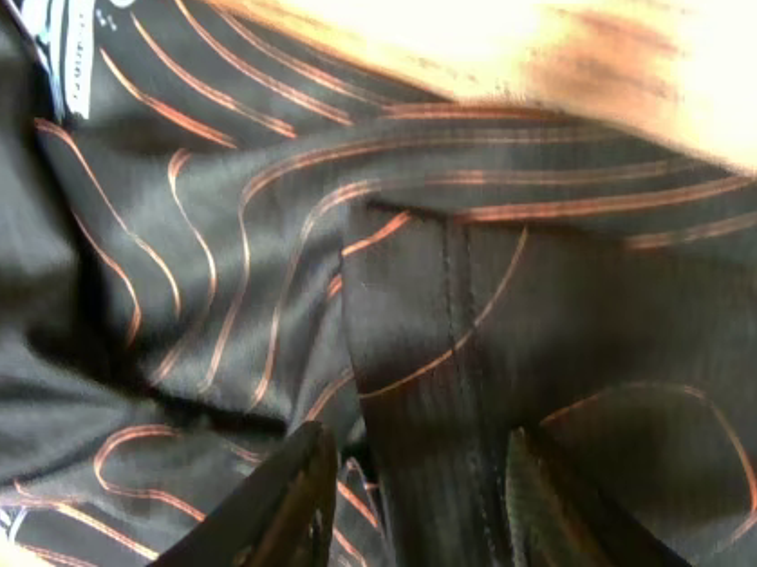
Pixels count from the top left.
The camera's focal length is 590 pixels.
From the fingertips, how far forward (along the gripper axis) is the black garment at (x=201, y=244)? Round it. 5cm.
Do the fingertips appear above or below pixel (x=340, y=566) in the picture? Above.
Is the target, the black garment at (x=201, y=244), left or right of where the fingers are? Left.
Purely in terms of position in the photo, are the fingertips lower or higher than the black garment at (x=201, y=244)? Lower.
